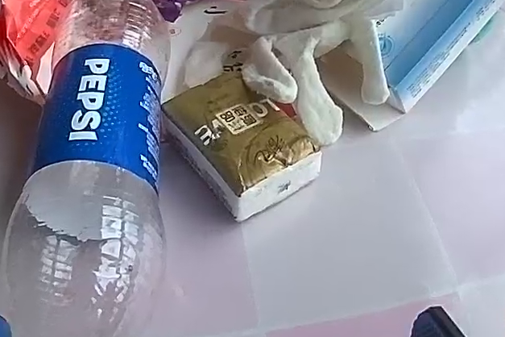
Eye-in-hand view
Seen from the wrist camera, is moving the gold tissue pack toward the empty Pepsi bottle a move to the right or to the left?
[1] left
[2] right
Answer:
1
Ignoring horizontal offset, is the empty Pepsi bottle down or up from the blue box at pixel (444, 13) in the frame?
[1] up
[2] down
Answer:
2
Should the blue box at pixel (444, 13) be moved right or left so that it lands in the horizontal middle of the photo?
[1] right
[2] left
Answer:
2
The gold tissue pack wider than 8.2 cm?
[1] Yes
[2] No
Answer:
2
